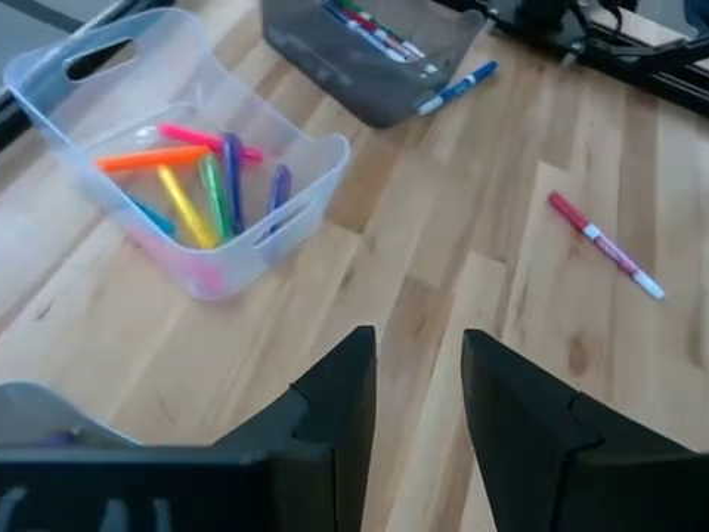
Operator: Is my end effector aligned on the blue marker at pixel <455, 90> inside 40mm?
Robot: No.
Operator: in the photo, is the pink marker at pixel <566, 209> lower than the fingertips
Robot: No.
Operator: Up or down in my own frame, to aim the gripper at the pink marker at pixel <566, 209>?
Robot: Down.
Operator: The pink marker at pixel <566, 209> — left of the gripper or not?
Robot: No.
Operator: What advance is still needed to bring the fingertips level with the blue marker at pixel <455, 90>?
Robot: 43.8cm.
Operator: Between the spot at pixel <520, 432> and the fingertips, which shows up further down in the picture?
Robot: The spot at pixel <520, 432>.
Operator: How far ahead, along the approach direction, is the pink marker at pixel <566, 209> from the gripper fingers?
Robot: 35.3cm.
